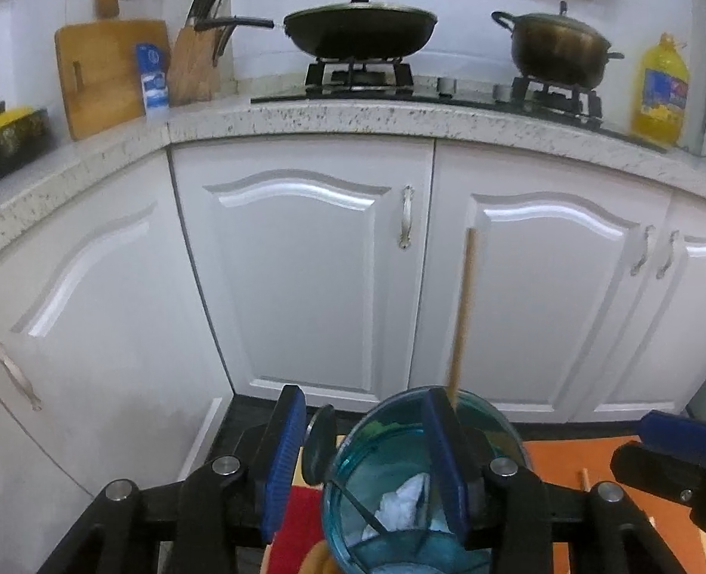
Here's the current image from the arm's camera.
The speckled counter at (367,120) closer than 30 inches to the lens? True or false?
true

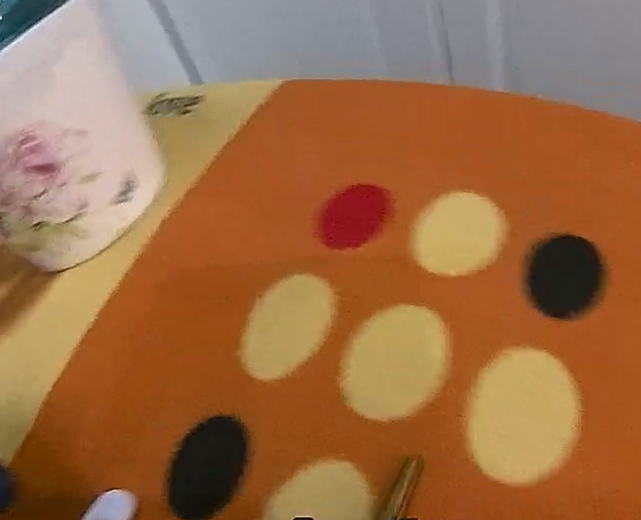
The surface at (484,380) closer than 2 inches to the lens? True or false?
false

